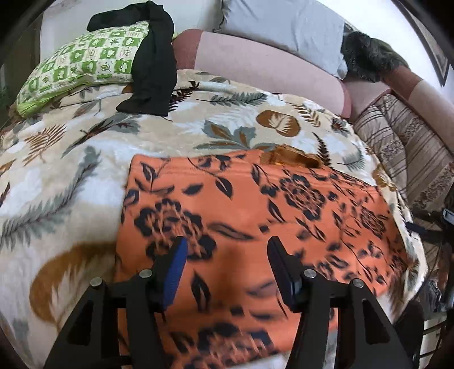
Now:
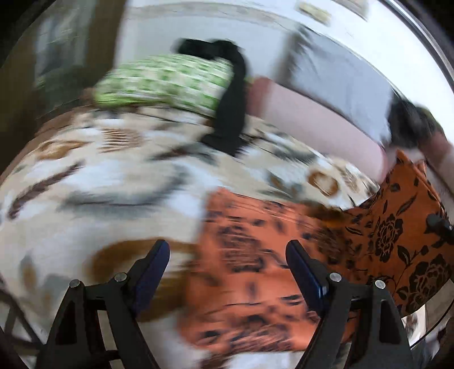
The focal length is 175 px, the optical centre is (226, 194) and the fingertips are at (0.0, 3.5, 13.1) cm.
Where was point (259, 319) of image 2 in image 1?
[222, 330]
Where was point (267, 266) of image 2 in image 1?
[216, 247]
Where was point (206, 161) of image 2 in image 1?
[123, 130]
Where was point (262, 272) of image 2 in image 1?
[212, 257]
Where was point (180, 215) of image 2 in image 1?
[95, 208]
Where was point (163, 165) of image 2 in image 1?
[73, 153]
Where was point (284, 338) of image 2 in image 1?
[264, 346]
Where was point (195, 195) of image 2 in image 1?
[109, 175]
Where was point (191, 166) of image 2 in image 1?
[101, 142]
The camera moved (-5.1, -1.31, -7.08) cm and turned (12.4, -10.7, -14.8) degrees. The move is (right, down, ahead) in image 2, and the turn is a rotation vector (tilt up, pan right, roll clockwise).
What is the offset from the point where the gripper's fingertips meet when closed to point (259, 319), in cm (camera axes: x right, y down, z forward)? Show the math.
In image 1: (222, 330)
Lens distortion: large, but it has little effect on this depth
Corrected for the turn = (222, 330) rotated by (-12.4, 10.7, 14.8) degrees = (209, 400)
Shift in y = 400 - 319 = 81 px
Pixels from centre = 400 - 194 = 206 px
Depth = (focal length * move down - pixels from centre * move ahead) / shift = (175 * (-1.31) - 206 * (-7.08)) / 81 = (-229.25 - (-1458.48)) / 81 = 1229.23 / 81 = 15.2 cm
Right of the camera ≈ 3.7 cm
Down from the camera ≈ 13.5 cm
From the fingertips = (right, down, depth) - fingertips = (3.7, 13.5, 15.2) - (0.0, 3.5, 13.1) = (3.7, 10.0, 2.1) cm
If I closed now, would that point be between the fingertips? no
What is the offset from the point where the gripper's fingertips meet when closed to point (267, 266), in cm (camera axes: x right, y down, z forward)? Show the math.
In image 1: (216, 247)
Lens distortion: too large to triangulate
Depth by eye ≈ 21.0 cm
Right of the camera ≈ 5.4 cm
Down from the camera ≈ 9.3 cm
From the fingertips = (right, down, depth) - fingertips = (5.4, 9.3, 21.0) - (0.0, 3.5, 13.1) = (5.4, 5.8, 7.9) cm
If I closed now, would that point be between the fingertips? no
